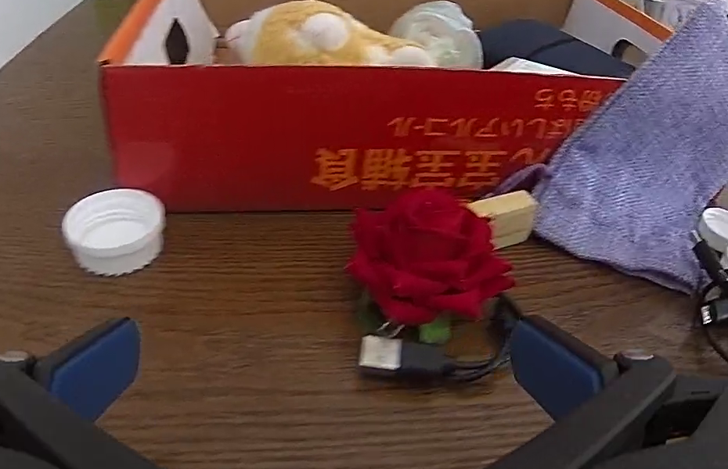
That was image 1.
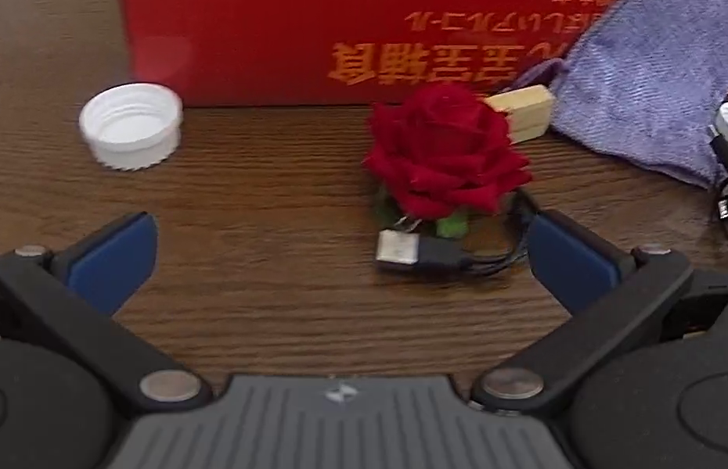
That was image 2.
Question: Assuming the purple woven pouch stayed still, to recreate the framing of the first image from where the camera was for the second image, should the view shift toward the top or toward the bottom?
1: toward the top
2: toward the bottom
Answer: 1

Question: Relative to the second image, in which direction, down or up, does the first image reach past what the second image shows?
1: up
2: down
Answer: 1

